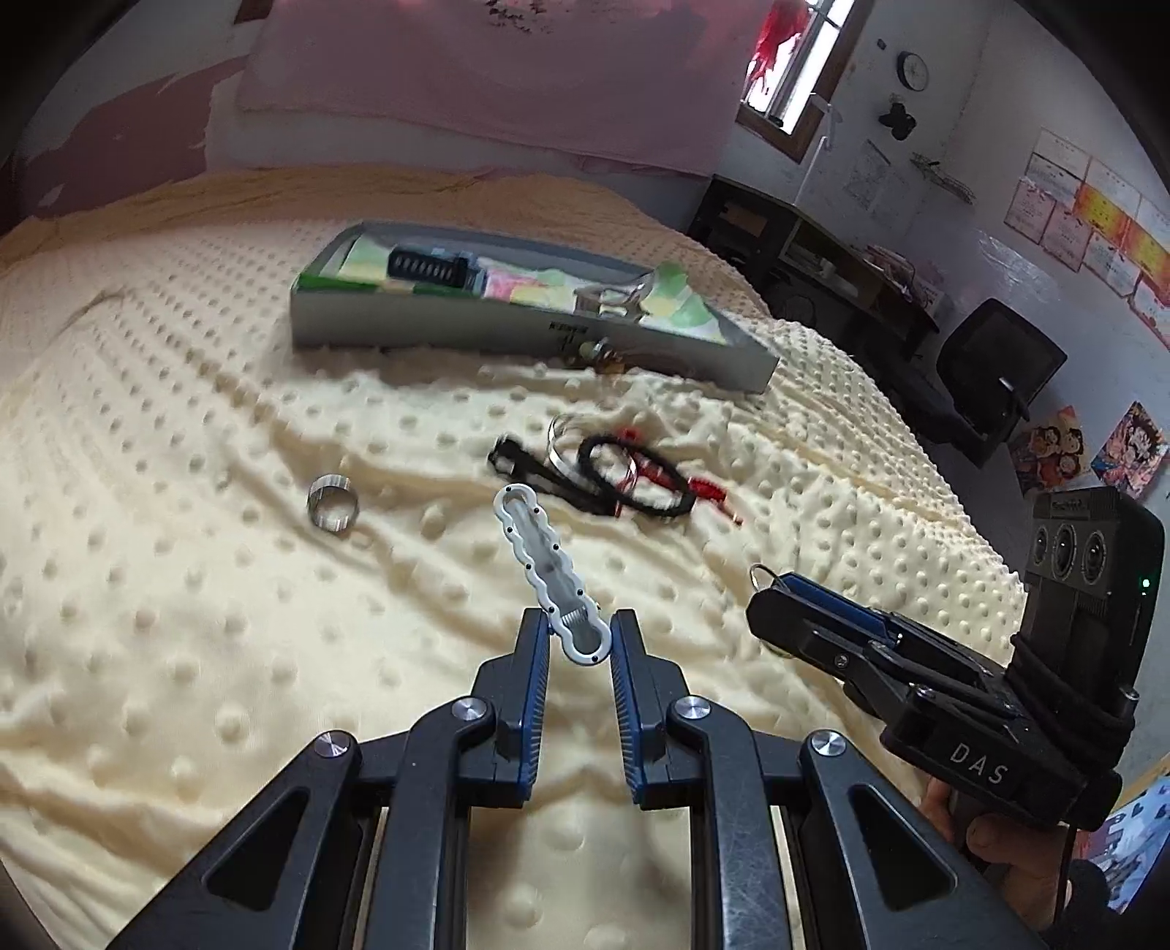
What's the range from the camera to the white wavy-edged clip?
=> 11.8 cm.
Find the depth of the grey box.
=> 20.1 cm.
For a two-finger grasp, how wide is the white wavy-edged clip?
=> 1.3 cm.
